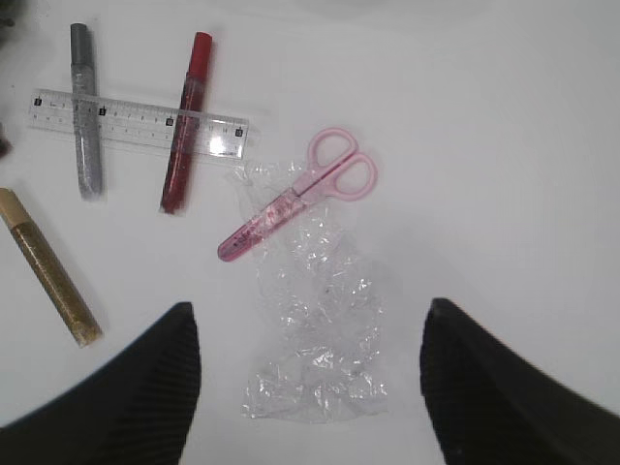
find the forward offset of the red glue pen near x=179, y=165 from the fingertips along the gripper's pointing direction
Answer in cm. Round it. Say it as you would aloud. twenty-two centimetres
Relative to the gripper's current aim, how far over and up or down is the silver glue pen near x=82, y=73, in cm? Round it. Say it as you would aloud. left sixteen centimetres, up two centimetres
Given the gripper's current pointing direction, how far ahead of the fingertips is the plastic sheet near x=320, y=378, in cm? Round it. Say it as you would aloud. fourteen centimetres
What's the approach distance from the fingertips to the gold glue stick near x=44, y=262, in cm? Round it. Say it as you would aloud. twenty centimetres
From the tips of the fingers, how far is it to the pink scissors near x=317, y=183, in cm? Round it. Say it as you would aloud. twenty-one centimetres
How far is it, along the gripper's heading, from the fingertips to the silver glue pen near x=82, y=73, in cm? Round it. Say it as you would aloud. twenty-six centimetres
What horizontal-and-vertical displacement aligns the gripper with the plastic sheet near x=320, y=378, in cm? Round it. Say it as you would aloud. right one centimetre, down fifteen centimetres
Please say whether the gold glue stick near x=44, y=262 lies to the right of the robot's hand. no
